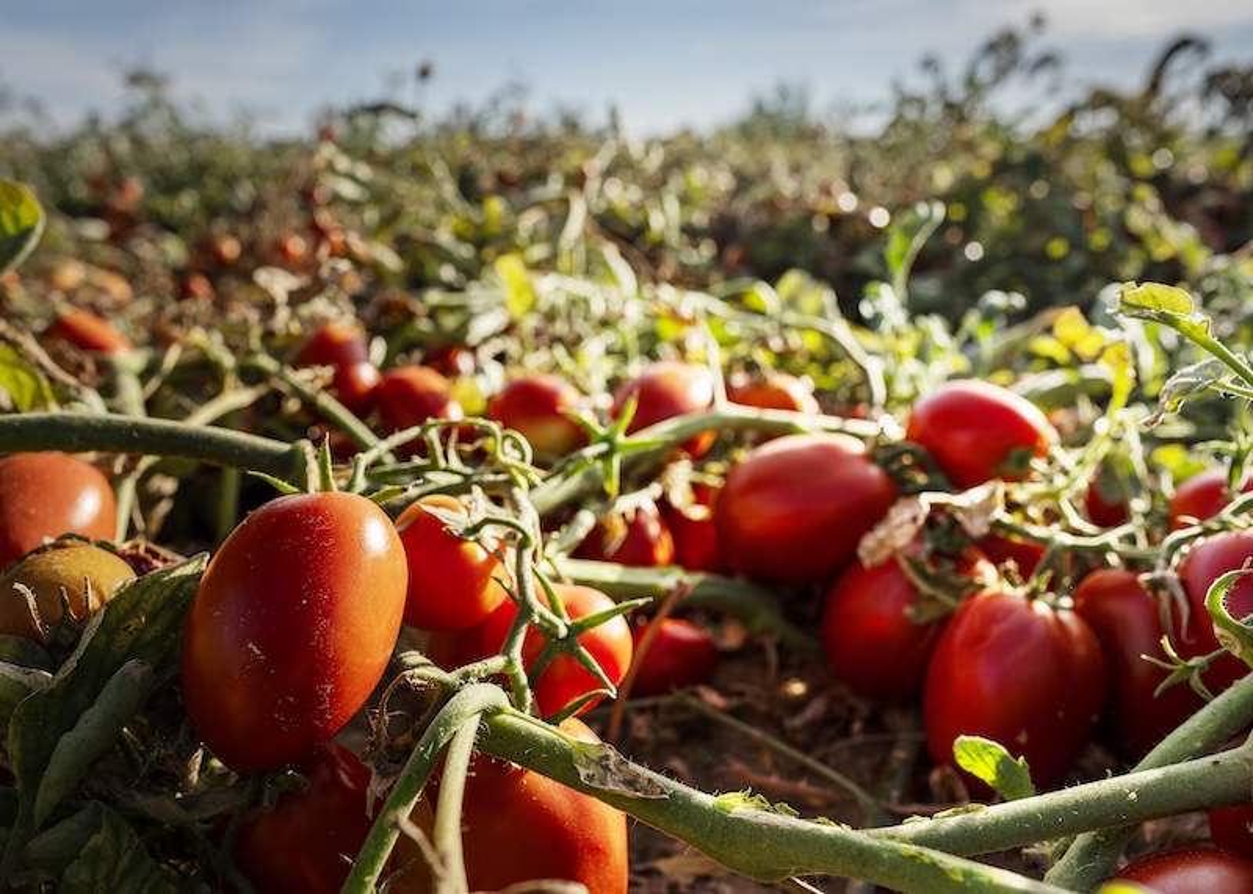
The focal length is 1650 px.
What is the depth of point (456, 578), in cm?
42.9
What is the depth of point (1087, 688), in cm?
49.7
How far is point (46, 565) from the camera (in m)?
0.425
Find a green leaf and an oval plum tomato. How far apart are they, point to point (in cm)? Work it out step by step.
Green leaf: pixel (993, 766), depth ≈ 39.3 cm
Oval plum tomato: pixel (292, 627), depth ≈ 37.5 cm
Gap across the image ≈ 16.7 cm
Depth gap = 39.3 − 37.5 = 1.8 cm
Total distance = √(gap across the image² + depth gap²) = √(16.7² + 1.8²) = 16.8 cm
